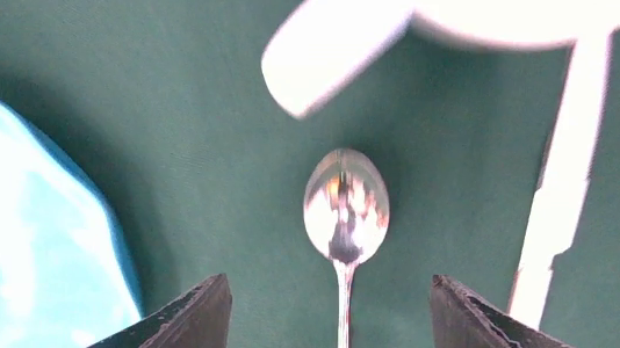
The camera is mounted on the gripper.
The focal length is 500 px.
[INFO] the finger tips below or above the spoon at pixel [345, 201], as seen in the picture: below
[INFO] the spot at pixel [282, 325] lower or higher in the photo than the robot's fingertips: lower
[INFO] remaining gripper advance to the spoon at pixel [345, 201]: 5 centimeters
